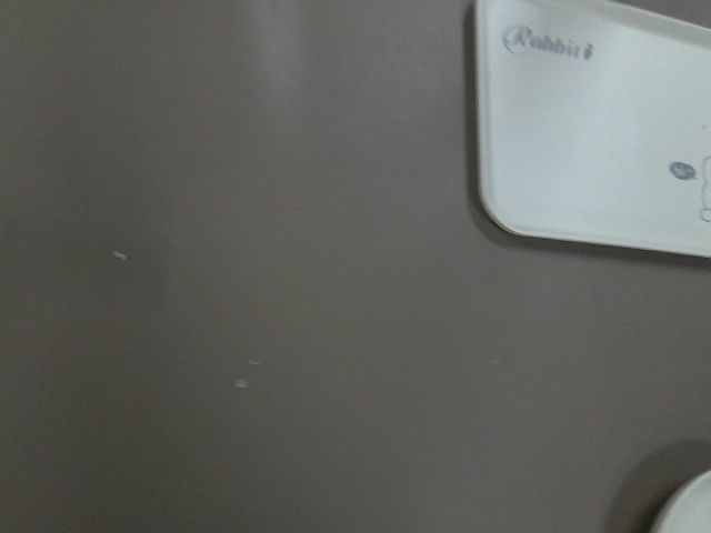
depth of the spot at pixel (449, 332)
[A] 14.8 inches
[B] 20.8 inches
[A]
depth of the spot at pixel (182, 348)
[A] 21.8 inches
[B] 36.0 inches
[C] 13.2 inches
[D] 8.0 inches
[C]
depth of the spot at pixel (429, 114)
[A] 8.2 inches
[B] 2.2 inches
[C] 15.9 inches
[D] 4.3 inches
[C]
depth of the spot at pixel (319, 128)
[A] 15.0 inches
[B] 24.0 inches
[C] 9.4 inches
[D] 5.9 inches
[A]
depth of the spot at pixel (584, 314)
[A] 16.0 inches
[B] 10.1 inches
[A]
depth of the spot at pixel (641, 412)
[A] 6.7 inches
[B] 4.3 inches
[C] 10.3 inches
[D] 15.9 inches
[D]
